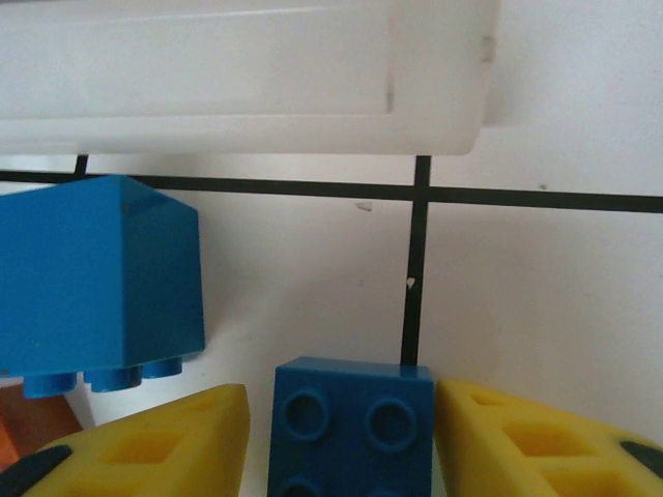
what's the side-to-side gap from the fingers to the white tray @ x=238, y=78
Measure in millimeters. Tell me briefly. -> Estimate: 19 millimeters to the left.
what's the side-to-side gap from the fingers to the blue brick @ x=350, y=430
Measure in millimeters. Tell me briefly. -> Estimate: 2 millimeters to the right.
Along the gripper frame's vertical axis, how far is the white tray @ x=238, y=78 from where the gripper points? Measure in millimeters. Tell me briefly. -> Around 68 millimeters up, I think.
